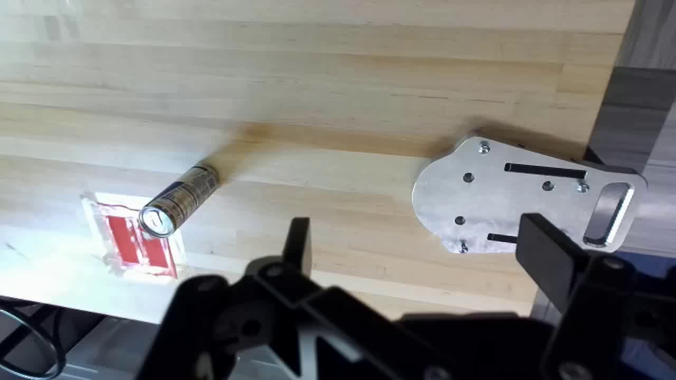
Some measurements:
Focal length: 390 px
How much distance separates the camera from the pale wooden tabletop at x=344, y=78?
Looking through the camera, the pale wooden tabletop at x=344, y=78 is about 50.8 centimetres away.
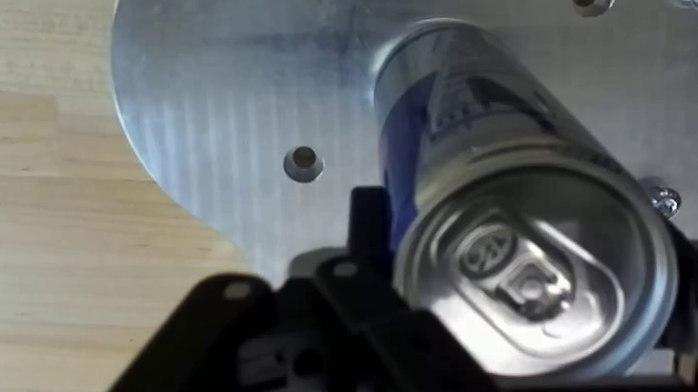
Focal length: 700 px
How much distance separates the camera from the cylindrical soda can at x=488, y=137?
Looking through the camera, the cylindrical soda can at x=488, y=137 is about 13.4 centimetres away.
